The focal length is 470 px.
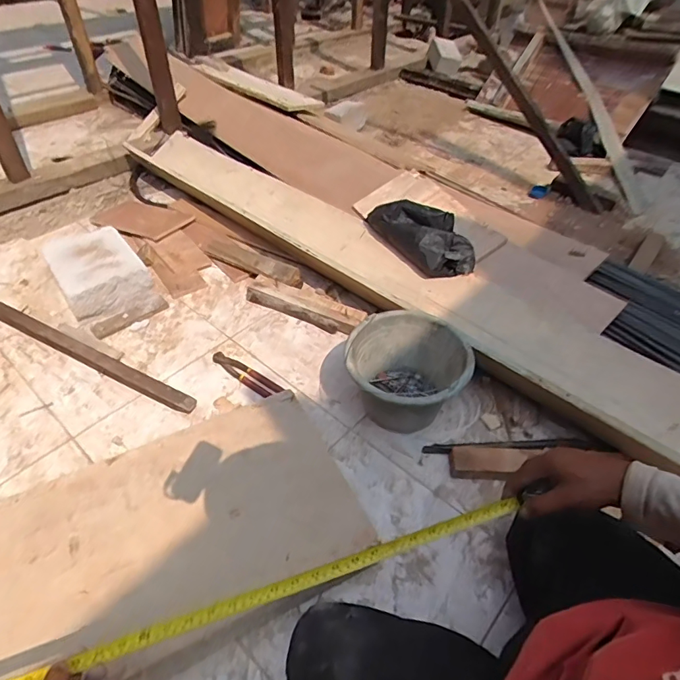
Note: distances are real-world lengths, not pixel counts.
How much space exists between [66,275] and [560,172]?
65.55 inches

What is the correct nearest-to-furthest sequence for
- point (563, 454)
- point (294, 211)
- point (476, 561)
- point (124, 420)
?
point (563, 454), point (476, 561), point (124, 420), point (294, 211)

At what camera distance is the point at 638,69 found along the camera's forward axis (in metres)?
1.958

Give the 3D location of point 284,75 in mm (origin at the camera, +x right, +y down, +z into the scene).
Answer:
(-252, -1209, 2166)

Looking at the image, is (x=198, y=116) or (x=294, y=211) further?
(x=198, y=116)

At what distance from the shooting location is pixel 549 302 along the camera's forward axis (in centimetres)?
110.5

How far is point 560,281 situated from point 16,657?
48.28 inches

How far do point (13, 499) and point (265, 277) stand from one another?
0.737 metres

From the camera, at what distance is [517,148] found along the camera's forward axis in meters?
2.060

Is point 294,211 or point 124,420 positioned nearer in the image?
point 124,420

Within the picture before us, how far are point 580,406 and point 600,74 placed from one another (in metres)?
1.898

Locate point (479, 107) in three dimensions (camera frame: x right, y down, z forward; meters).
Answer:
(0.700, -1.167, 2.380)

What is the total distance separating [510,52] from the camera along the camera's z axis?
2413mm

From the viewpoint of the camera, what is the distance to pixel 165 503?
0.778 meters

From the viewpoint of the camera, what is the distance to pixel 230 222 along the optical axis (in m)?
1.500

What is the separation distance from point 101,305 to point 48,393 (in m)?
0.255

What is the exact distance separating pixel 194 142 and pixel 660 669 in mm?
1876

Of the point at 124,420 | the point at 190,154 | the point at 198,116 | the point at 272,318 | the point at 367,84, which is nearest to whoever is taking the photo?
the point at 124,420

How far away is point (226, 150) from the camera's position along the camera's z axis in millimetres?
1754

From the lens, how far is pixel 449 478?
90.6 centimetres

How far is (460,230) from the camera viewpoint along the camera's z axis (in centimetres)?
131.0

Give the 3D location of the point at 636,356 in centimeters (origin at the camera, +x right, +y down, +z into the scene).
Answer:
(62.6, 3.4, 99.9)
